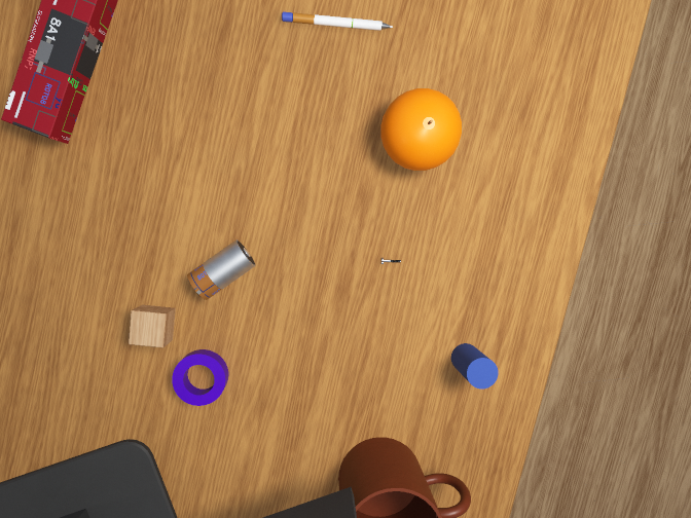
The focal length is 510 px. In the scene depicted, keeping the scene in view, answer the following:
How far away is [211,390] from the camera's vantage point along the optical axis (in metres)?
0.523

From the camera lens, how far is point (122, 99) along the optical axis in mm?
515

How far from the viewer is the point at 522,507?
127.4 centimetres

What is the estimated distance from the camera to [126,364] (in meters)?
0.535

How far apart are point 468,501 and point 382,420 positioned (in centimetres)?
11.8

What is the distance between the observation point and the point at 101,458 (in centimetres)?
53.1

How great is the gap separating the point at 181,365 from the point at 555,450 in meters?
1.080

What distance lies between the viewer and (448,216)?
1.782 ft

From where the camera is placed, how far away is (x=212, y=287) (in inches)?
19.86

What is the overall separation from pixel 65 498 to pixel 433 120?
538mm

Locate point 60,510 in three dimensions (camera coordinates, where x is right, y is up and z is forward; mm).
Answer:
(-302, -266, 533)

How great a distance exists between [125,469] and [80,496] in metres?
0.056

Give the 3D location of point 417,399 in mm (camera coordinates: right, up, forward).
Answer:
(79, -153, 556)

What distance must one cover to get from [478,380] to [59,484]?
449 millimetres

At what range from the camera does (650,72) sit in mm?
1210

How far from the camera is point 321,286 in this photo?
541mm

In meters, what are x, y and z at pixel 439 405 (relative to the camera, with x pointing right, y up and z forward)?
(0.103, -0.160, 0.558)

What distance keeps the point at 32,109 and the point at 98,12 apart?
111mm
